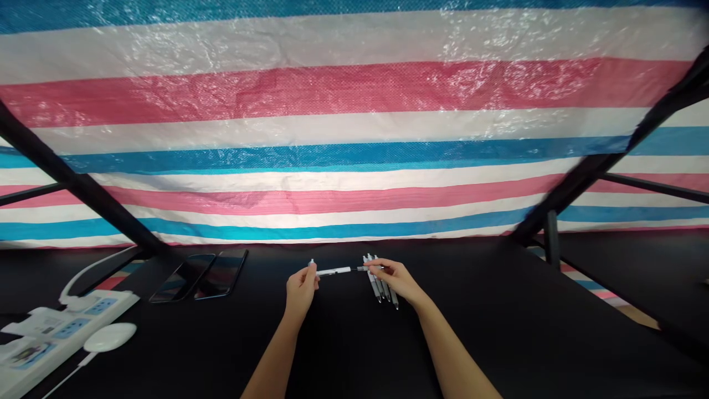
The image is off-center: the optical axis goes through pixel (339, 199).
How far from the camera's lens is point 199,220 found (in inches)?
17.25

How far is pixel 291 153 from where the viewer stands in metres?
0.303

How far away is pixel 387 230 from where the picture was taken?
1.548 feet

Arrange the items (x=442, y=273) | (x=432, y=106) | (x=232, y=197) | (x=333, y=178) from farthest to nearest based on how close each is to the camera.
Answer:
(x=442, y=273)
(x=232, y=197)
(x=333, y=178)
(x=432, y=106)

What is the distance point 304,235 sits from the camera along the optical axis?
0.474 m

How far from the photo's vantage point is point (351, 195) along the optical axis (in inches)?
14.91

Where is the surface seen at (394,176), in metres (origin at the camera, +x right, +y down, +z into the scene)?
(0.109, -0.062, 0.348)

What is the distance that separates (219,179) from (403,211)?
42.5cm

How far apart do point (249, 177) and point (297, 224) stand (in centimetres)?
17.7

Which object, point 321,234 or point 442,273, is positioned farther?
point 442,273

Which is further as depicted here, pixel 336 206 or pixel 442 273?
pixel 442 273

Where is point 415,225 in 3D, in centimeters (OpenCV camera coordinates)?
(19.6, 8.6, 45.8)

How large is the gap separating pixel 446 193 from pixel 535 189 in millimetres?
267

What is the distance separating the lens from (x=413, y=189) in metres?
0.378

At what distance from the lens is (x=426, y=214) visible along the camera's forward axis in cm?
43.5

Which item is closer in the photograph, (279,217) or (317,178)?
(317,178)

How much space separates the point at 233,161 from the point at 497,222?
0.714 meters

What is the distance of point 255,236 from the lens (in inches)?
18.83

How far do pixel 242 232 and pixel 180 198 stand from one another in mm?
172

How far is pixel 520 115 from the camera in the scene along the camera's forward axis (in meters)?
0.282

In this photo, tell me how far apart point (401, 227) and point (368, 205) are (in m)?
0.142

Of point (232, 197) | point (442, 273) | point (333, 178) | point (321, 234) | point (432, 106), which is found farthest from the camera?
point (442, 273)

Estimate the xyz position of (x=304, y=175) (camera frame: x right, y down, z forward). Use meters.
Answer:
(-0.074, -0.066, 0.356)
